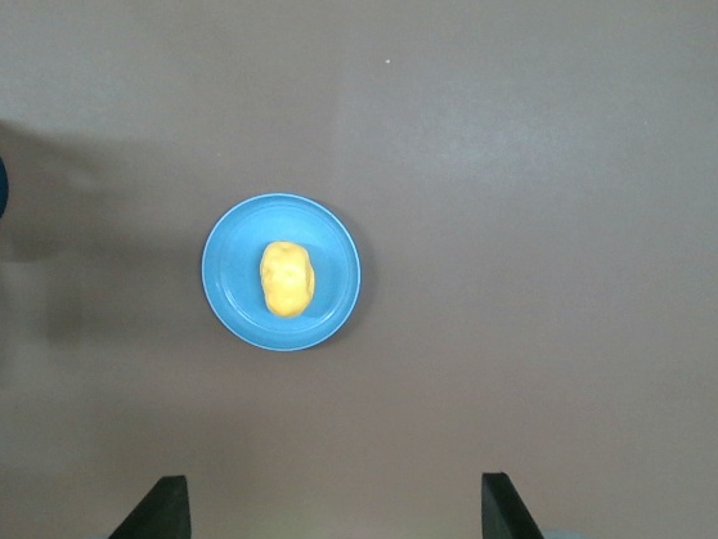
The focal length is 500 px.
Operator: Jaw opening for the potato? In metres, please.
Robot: 0.063 m
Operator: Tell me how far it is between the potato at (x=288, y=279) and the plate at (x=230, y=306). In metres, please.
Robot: 0.107 m
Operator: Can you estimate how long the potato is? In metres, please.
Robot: 0.092 m
